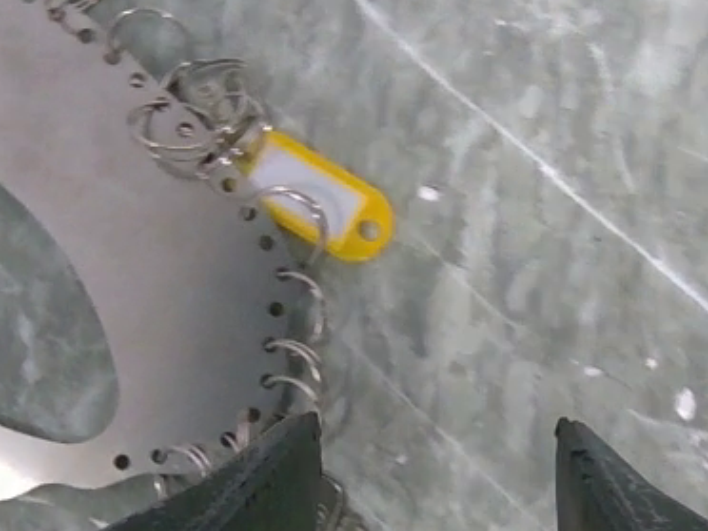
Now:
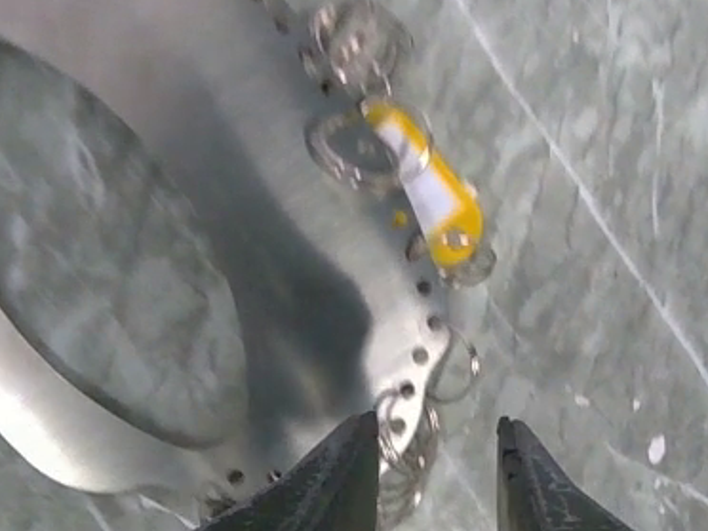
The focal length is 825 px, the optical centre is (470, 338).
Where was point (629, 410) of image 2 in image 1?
[645, 370]
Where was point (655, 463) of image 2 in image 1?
[688, 419]
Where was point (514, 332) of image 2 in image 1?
[506, 318]
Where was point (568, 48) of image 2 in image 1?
[495, 36]
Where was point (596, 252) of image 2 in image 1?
[572, 221]
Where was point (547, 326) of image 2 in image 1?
[538, 305]
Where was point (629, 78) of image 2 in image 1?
[564, 48]
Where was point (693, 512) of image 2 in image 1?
out of view
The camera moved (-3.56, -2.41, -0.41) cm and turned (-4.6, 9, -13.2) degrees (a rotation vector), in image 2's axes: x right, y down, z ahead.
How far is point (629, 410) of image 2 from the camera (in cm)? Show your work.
In image 1: (645, 370)
Lens distortion: small
Without the rotation = (645, 370) rotated by (4.6, -9, 13.2) degrees = (510, 328)
Shift in x = 510 - 629 = -119 px
Pixels from centre = 510 - 470 = 40 px
Depth = (focal length * move right - pixels from centre * move ahead) / shift = (825 * (-3.56) - 40 * (-0.41)) / (-119) = (-2937 - (-16.4)) / (-119) = -2920.6 / (-119) = 24.5 cm
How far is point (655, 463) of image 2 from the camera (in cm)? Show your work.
In image 1: (688, 419)
Lens distortion: small
Without the rotation = (688, 419) rotated by (4.6, -9, 13.2) degrees = (538, 383)
Shift in x = 538 - 655 = -117 px
Pixels from centre = 538 - 470 = 68 px
Depth = (focal length * move right - pixels from centre * move ahead) / shift = (825 * (-3.56) - 68 * (-0.41)) / (-117) = (-2937 - (-27.88)) / (-117) = -2909.12 / (-117) = 24.9 cm
